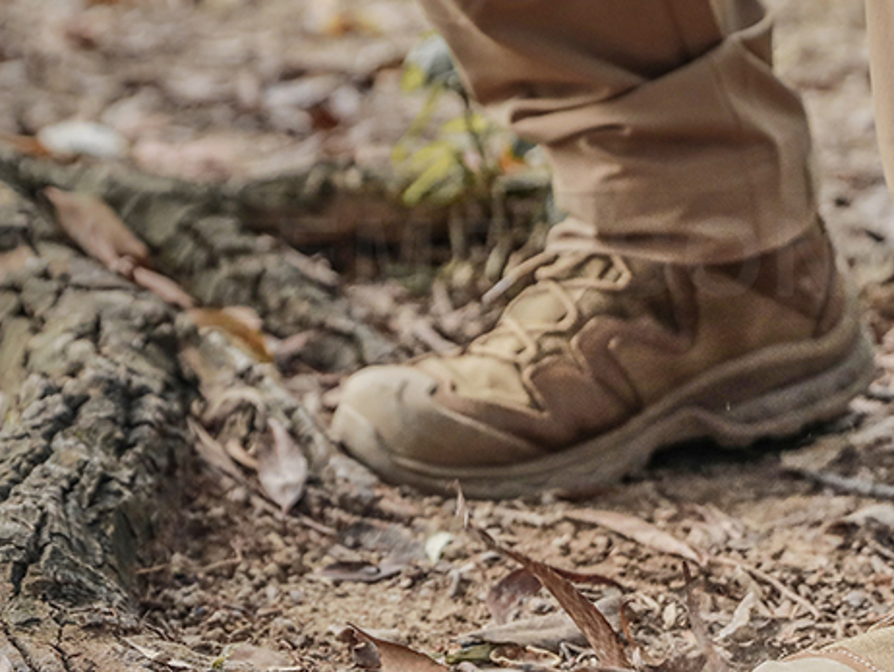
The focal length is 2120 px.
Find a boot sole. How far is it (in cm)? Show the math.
Location: (656, 421)
Endpoints: (386, 479), (873, 370)
Apparent span = √((873 − 386)² + (479 − 370)²) = 499 px
True span ≈ 30.1 cm
Depth = focal length × true span ÷ apparent span = 2120 × 30.1 ÷ 499 = 127.9 cm
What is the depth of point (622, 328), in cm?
124.1
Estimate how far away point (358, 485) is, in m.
1.221
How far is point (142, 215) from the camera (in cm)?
150.0
